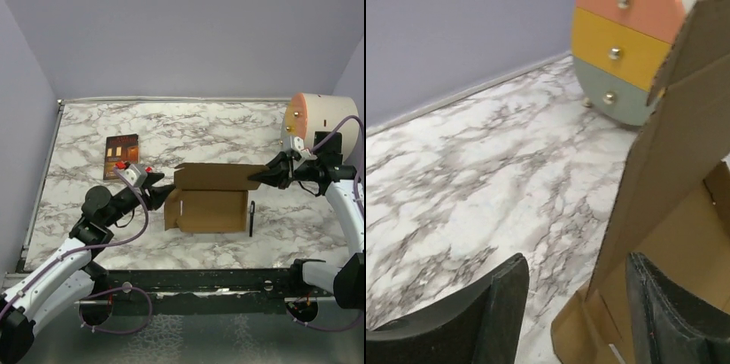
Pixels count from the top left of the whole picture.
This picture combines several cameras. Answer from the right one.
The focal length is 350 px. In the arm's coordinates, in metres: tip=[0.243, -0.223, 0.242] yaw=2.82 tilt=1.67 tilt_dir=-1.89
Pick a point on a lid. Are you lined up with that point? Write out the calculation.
Lid: at (696, 151)
Spot straight below the gripper: (569, 352)
Gap right in the picture ≈ 0.075 m
Gap up in the picture ≈ 0.095 m
Picture right, in the arm's axes = (cos(yaw), sin(yaw)) = (cos(2.82), sin(2.82)) = (-0.949, 0.316)
Picture up, in the arm's axes = (-sin(yaw), cos(yaw)) = (-0.316, -0.949)
Move = gap right · picture right + gap up · picture up = 0.075 · (-0.949, 0.316) + 0.095 · (-0.316, -0.949) = (-0.101, -0.066) m
New position = tip + move = (0.243, -0.223) + (-0.101, -0.066) = (0.142, -0.289) m
Length of the move = √((-0.101)² + (-0.066)²) = 0.121 m
Lined up (within 0.02 m)? 0.121 ≥ 0.02, so no
